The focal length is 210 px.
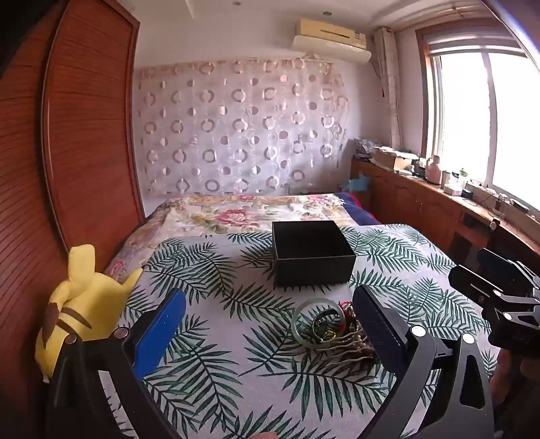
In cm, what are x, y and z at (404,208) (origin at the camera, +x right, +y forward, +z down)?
(113.3, 148.0, -18.1)

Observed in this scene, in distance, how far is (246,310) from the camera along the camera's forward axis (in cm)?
28.5

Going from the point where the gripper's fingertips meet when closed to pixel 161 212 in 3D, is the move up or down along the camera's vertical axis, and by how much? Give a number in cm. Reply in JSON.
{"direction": "up", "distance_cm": 15.3}

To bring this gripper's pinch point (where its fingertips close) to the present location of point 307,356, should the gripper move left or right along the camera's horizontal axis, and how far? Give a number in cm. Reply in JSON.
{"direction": "right", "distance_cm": 4.6}

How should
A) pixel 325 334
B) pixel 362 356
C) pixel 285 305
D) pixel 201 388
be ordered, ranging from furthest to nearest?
pixel 285 305 → pixel 325 334 → pixel 362 356 → pixel 201 388

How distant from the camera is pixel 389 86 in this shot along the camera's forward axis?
1521 millimetres

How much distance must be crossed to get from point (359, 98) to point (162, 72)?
220.2 centimetres

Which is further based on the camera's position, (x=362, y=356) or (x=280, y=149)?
(x=280, y=149)

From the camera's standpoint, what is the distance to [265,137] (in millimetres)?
1993

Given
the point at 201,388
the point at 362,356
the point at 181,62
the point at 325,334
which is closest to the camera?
the point at 201,388

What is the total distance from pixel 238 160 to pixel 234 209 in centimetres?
90.6

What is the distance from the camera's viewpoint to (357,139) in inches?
81.49

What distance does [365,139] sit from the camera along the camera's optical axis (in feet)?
6.890

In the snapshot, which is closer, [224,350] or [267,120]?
[224,350]

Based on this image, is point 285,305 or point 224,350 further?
point 285,305

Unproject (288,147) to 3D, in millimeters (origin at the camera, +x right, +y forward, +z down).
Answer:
(201, 2074, -870)

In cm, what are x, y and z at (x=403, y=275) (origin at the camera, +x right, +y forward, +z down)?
(25.8, 33.4, 8.8)

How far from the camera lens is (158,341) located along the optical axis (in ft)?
0.238

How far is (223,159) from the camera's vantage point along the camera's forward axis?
2030 millimetres

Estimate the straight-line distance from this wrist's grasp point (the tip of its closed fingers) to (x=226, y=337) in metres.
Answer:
0.162

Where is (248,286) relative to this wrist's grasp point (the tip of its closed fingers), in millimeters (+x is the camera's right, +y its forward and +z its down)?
(-34, 199, 57)

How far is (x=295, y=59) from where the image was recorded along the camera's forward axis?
64.02 inches

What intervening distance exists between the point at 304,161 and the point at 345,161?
19.68 inches

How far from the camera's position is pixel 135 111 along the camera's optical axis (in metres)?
1.599

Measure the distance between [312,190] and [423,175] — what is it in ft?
4.074

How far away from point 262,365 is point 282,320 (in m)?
0.075

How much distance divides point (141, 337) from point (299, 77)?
92.89 inches
